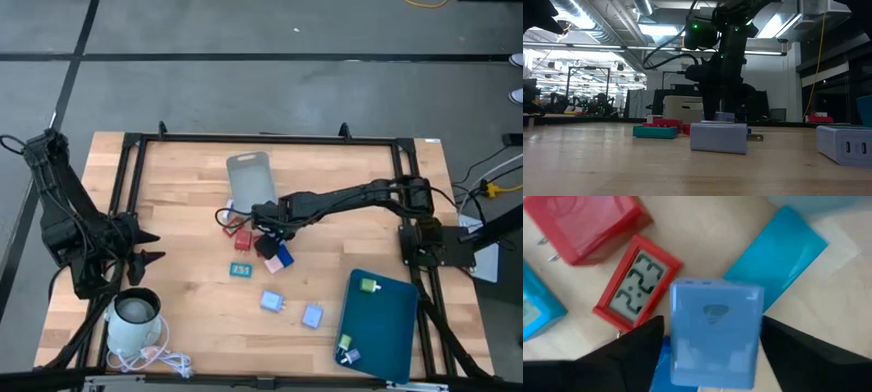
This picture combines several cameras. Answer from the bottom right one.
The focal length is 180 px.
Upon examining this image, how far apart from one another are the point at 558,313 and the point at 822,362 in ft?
0.531

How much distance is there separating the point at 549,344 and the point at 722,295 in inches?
6.03

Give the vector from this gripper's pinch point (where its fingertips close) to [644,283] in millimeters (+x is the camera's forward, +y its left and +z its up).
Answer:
(9, 46, 25)

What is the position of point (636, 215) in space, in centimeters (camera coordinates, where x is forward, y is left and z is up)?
(10.0, 3.4, 4.4)

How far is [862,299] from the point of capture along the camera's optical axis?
120 mm

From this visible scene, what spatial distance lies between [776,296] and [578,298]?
0.470ft

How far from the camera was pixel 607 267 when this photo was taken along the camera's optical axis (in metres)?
0.130

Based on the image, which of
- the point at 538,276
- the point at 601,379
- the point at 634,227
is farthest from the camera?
the point at 538,276

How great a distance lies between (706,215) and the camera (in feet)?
0.389

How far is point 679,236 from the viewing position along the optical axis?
12.2cm

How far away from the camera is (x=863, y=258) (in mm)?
116

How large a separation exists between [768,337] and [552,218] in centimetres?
13.6

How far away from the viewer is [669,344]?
0.126 meters

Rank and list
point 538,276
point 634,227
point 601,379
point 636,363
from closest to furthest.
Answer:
point 601,379 < point 636,363 < point 634,227 < point 538,276

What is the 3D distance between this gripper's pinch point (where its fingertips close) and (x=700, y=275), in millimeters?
36

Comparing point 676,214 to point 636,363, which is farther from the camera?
point 676,214

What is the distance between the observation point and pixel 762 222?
4.59 inches

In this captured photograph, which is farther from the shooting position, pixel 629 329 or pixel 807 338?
pixel 629 329

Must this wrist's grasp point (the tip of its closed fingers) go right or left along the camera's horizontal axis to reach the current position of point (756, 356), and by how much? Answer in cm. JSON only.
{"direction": "right", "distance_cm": 2.0}

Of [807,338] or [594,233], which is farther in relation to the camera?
[594,233]

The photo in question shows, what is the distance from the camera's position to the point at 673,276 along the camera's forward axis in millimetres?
117

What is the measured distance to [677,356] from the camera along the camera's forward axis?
90mm

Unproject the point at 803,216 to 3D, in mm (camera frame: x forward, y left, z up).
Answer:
(101, -61, 44)

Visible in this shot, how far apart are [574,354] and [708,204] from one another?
0.517ft

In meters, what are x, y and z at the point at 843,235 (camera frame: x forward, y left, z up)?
(0.114, -0.095, 0.037)

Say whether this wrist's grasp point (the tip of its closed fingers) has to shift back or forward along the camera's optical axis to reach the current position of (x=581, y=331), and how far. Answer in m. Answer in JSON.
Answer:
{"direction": "forward", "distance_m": 0.032}

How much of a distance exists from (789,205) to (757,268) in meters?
0.039
